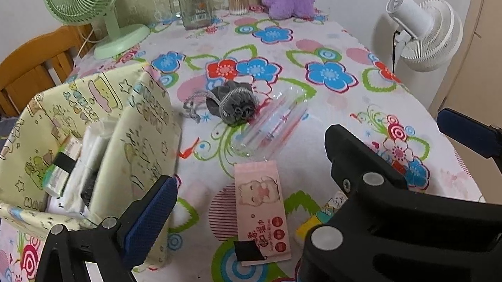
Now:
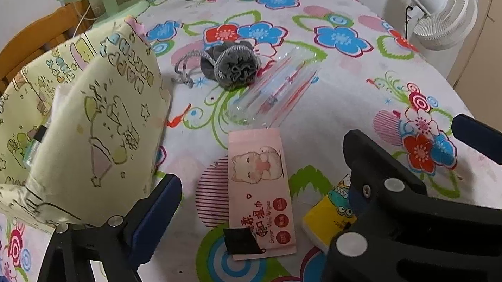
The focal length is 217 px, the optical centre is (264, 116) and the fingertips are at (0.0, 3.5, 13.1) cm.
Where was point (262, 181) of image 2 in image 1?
[263, 204]
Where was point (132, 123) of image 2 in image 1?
[156, 159]
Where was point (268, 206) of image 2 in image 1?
[268, 223]
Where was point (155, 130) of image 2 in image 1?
[171, 161]
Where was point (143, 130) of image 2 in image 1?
[163, 163]
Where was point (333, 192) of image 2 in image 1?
[320, 212]
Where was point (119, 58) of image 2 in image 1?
[144, 105]
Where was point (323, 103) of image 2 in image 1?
[312, 138]
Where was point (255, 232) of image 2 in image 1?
[259, 243]
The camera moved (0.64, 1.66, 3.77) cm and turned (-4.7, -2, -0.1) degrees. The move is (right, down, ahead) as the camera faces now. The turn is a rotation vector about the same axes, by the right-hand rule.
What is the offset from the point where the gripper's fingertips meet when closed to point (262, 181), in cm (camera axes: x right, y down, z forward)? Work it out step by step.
In image 1: (263, 204)
Lens distortion: small
With the camera's turn undone = (263, 204) rotated by (4.7, 2, 0.1) degrees = (270, 184)
Disparity in x = 270 - 262 = 8 px, too small to triangulate
Depth by eye ≈ 13.7 cm
Right of the camera ≈ -0.1 cm
Down from the camera ≈ 4.3 cm
From the fingertips = (right, down, depth) - fingertips = (-0.1, 4.3, 13.7) - (0.0, 3.5, 13.1) = (-0.1, 0.8, 0.6) cm
Between the fingers? yes
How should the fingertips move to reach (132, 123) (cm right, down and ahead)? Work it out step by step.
In image 1: (156, 159)
Lens distortion: too large to triangulate
Depth by eye ≈ 12.4 cm
Right of the camera ≈ -8.7 cm
Down from the camera ≈ 0.5 cm
From the fingertips = (right, down, depth) - fingertips = (-8.7, 0.5, 12.4) - (0.0, 3.5, 13.1) = (-8.7, -3.0, -0.7) cm
Between the fingers? no
